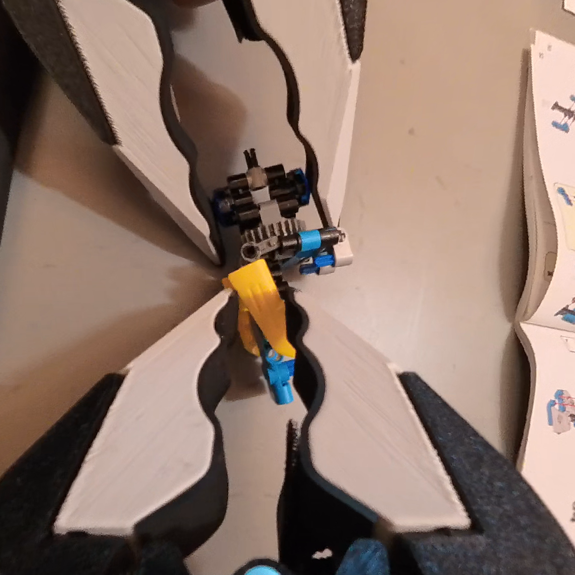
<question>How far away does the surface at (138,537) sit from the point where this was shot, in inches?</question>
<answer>2.2 inches.</answer>
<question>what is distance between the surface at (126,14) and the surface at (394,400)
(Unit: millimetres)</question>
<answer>126 millimetres.</answer>
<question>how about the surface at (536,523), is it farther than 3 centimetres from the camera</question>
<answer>Yes.</answer>
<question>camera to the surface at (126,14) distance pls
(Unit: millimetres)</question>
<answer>120 millimetres.</answer>
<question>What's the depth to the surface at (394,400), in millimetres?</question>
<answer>85 millimetres.</answer>
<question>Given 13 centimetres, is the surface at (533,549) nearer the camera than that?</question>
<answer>Yes.</answer>
